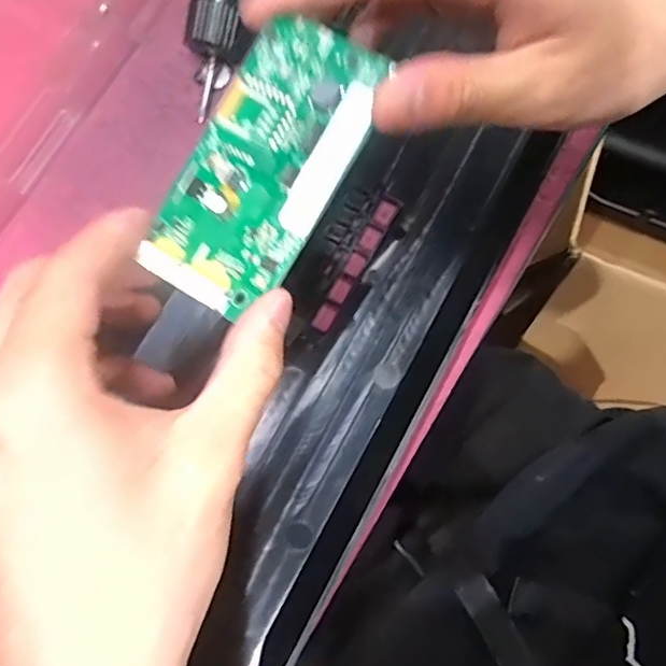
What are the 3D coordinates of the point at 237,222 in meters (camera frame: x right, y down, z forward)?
(-0.031, -0.036, 0.200)

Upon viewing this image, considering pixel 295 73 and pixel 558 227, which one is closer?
pixel 295 73

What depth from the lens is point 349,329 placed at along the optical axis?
29.6cm

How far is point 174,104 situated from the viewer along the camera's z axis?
323mm

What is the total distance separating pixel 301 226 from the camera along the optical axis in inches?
7.81

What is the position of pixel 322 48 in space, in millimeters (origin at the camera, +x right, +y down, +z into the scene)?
(-4, -91, 200)

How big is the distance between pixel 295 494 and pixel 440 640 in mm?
219

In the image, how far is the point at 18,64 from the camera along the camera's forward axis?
1.040 feet

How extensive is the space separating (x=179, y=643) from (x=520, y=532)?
341 millimetres

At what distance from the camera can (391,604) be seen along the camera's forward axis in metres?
0.451

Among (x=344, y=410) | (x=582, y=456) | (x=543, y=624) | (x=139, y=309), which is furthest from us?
(x=582, y=456)

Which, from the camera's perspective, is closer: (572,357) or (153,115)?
(153,115)

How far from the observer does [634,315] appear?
0.577 meters

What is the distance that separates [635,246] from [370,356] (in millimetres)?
706

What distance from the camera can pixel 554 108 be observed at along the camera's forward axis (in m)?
0.202

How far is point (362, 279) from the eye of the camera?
0.994 ft

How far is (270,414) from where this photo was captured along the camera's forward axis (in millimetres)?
289

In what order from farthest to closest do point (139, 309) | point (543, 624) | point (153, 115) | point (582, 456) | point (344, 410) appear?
point (582, 456) → point (543, 624) → point (153, 115) → point (344, 410) → point (139, 309)

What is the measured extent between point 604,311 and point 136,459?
529mm

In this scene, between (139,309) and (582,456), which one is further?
(582,456)

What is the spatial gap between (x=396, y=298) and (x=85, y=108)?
0.186m

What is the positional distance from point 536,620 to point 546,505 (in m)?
0.080

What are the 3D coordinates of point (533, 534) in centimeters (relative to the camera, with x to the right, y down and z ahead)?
(14.1, 14.2, 43.9)
